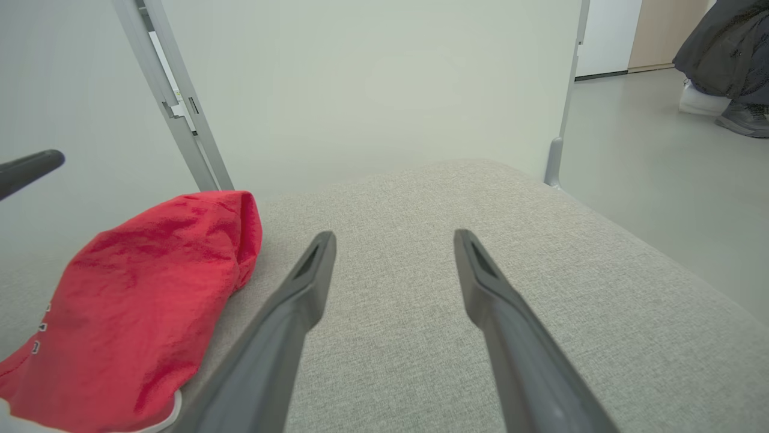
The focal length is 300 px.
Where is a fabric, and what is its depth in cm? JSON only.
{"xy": [94, 376], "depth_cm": 17.2}
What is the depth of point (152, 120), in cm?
62.9
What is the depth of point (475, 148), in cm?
84.8
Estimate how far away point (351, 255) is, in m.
0.306
